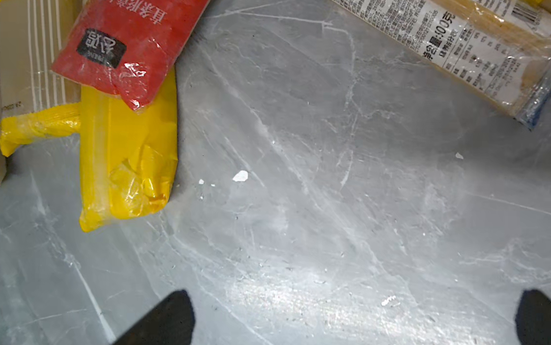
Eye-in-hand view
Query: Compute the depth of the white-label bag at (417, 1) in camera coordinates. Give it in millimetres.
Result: About 205 millimetres.
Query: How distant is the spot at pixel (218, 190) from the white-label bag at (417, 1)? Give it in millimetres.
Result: About 212 millimetres.
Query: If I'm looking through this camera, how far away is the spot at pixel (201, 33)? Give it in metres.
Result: About 0.308 metres.
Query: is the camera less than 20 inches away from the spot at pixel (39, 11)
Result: Yes.
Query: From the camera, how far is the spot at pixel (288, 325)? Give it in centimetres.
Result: About 27.9 centimetres.
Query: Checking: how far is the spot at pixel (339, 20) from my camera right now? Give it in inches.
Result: About 10.2 inches.
